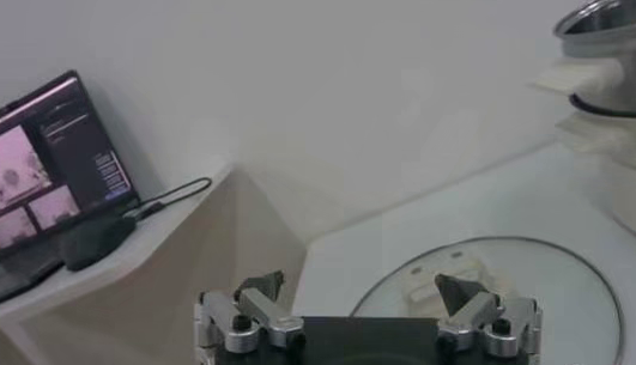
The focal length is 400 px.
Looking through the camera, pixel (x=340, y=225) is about 28.8 in away.
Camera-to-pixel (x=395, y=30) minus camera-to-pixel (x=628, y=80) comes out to 12.5 in.
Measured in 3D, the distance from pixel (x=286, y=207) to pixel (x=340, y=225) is 4.1 in.
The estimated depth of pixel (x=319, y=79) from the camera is 25.5 in.
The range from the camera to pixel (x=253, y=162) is 28.1 in.
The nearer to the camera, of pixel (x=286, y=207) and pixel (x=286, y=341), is pixel (x=286, y=341).
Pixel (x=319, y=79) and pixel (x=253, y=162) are 7.4 in apart.
